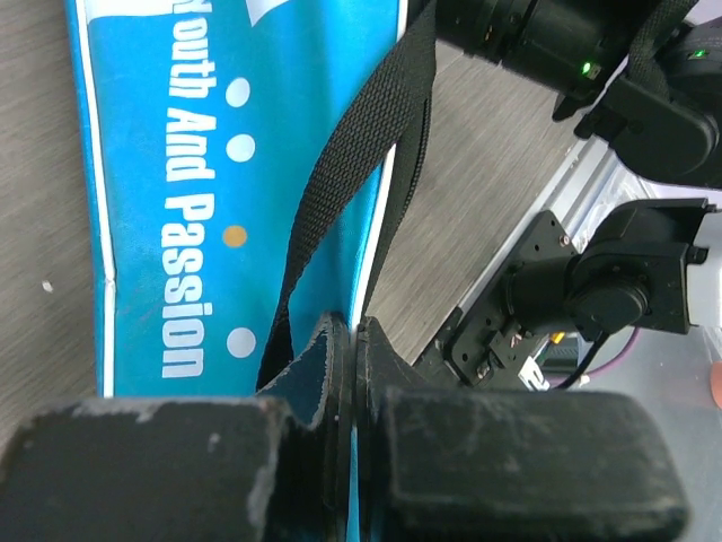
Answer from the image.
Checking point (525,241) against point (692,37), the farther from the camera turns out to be point (525,241).
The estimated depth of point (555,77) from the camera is 234 mm.
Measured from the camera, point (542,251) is 419 mm away.
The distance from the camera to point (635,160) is 217 mm.
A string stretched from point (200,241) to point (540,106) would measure 415 mm.
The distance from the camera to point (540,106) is 473 mm.
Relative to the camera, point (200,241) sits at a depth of 198 mm.
